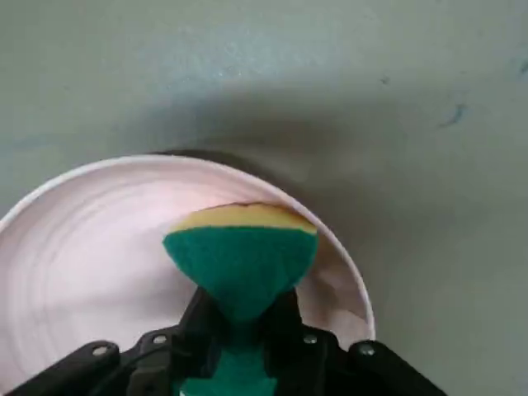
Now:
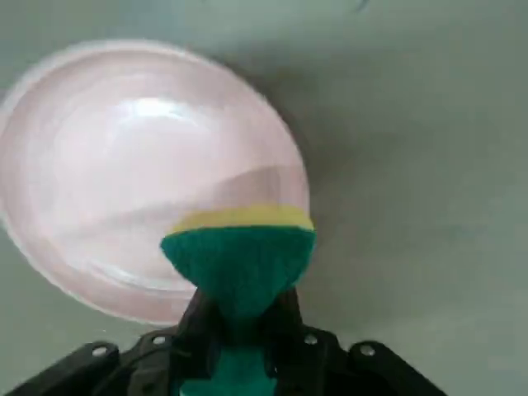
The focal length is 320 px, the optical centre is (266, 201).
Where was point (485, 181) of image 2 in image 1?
out of view
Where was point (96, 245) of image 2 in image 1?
hidden
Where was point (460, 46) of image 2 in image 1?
out of view
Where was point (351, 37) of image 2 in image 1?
[434, 161]
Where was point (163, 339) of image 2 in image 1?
on the gripper
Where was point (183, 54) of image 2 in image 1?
[235, 176]
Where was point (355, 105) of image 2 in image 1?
[432, 235]
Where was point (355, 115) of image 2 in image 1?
[431, 247]
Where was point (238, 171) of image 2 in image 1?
hidden
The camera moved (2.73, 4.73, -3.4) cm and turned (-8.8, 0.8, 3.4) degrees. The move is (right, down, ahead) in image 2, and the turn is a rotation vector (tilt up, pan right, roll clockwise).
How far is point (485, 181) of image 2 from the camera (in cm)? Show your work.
In image 1: out of view, so can't triangulate
Depth by eye ≈ 22.0 cm
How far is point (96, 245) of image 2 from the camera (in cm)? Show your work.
In image 1: hidden, so can't triangulate
Depth by eye ≈ 23.3 cm
